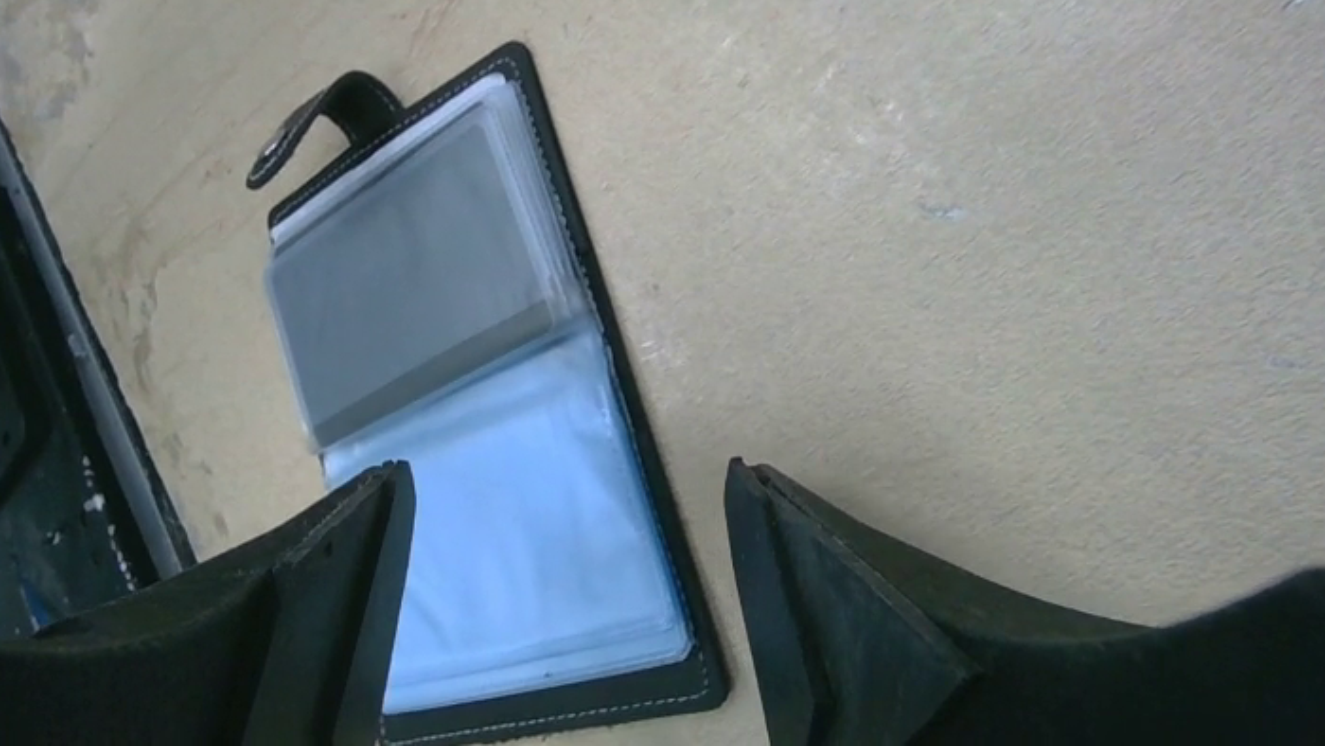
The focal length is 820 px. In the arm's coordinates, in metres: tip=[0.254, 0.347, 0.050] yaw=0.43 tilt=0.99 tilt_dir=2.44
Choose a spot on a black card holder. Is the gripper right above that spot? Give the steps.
Black card holder: pixel (680, 688)
Spot straight below the gripper: (668, 429)
Offset right in the image ≈ 0.005 m
Offset up in the image ≈ -0.054 m
Image right, in the arm's axes = (cos(yaw), sin(yaw)) = (cos(0.43), sin(0.43)) = (0.909, 0.417)
Image up, in the arm's axes = (-sin(yaw), cos(yaw)) = (-0.417, 0.909)
Move = offset right · image right + offset up · image up = 0.005 · (0.909, 0.417) + (-0.054) · (-0.417, 0.909) = (0.027, -0.047) m
New position = tip + move = (0.254, 0.347) + (0.027, -0.047) = (0.281, 0.300) m
Length of the move = √(0.027² + (-0.047)²) = 0.054 m
Lined up (within 0.02 m)? 0.054 ≥ 0.02, so no
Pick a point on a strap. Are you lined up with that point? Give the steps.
Strap: pixel (362, 106)
Spot straight below the gripper: (668, 429)
Offset right in the image ≈ -0.089 m
Offset up in the image ≈ 0.084 m
Image right, in the arm's axes = (cos(yaw), sin(yaw)) = (cos(0.43), sin(0.43)) = (0.909, 0.417)
Image up, in the arm's axes = (-sin(yaw), cos(yaw)) = (-0.417, 0.909)
Move = offset right · image right + offset up · image up = -0.089 · (0.909, 0.417) + 0.084 · (-0.417, 0.909) = (-0.116, 0.039) m
New position = tip + move = (0.254, 0.347) + (-0.116, 0.039) = (0.138, 0.386) m
Length of the move = √((-0.116)² + 0.039²) = 0.122 m
Lined up (within 0.02 m)? 0.122 ≥ 0.02, so no
